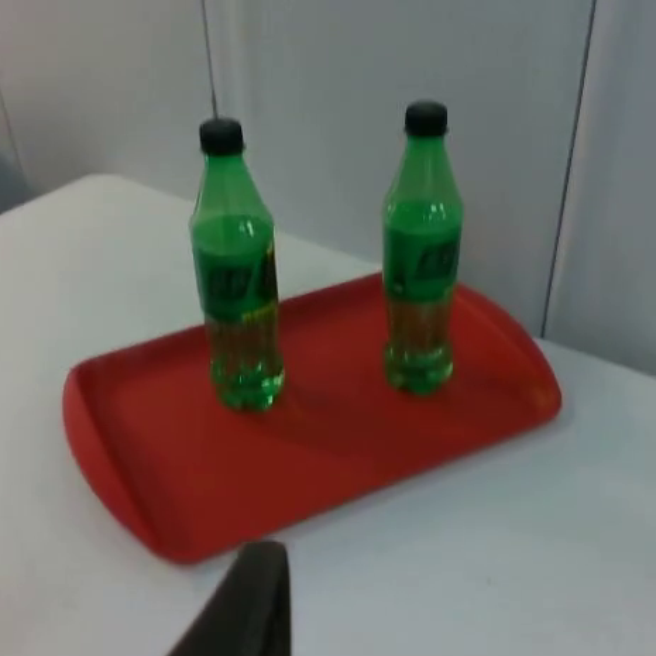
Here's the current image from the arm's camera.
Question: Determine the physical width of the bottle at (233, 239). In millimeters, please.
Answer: The bottle at (233, 239): about 58 millimetres.

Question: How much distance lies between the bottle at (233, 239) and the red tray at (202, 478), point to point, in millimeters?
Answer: ~180 millimetres

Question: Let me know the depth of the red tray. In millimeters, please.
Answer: About 643 millimetres.

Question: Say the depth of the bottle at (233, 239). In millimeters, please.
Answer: Maybe 606 millimetres.

